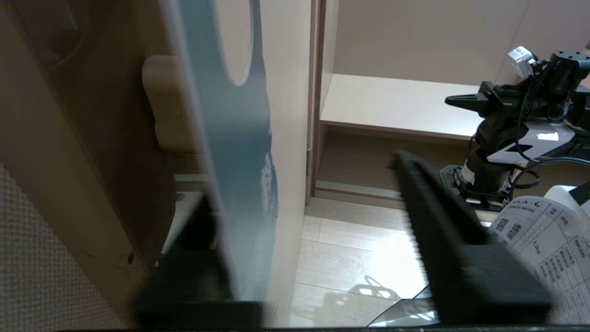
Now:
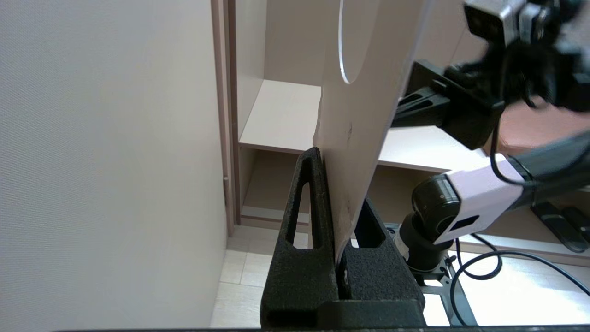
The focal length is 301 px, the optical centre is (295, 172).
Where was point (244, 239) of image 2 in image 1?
[318, 207]
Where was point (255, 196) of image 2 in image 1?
[326, 173]
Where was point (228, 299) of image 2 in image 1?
[309, 252]
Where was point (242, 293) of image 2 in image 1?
[320, 249]
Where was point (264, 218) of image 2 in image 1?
[335, 190]
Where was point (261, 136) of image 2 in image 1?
[337, 115]
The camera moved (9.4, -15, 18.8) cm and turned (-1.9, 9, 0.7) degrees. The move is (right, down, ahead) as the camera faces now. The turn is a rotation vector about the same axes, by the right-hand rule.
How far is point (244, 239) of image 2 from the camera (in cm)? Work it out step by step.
Same point in image 1: (318, 207)
Lens distortion: small
Corrected for the turn = (318, 207) rotated by (1.9, -9, -0.7) degrees = (271, 197)
Disparity in y = 197 − 239 = -42 px
Pixels from centre = 197 − 172 = 25 px
Depth = (focal length × move down − pixels from centre × move ahead) / disparity = (301 × (-15) − 25 × 18.8) / (-42) = (-4515 − 470) / (-42) = -4985 / (-42) = 118.7 cm
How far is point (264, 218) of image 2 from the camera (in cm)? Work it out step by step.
Same point in image 1: (335, 190)
Lens distortion: small
Corrected for the turn = (335, 190) rotated by (1.9, -9, -0.7) degrees = (288, 180)
Disparity in y = 180 − 218 = -38 px
Pixels from centre = 180 − 172 = 8 px
Depth = (focal length × move down − pixels from centre × move ahead) / disparity = (301 × (-15) − 8 × 18.8) / (-38) = (-4515 − 150.4) / (-38) = -4665.4 / (-38) = 122.8 cm
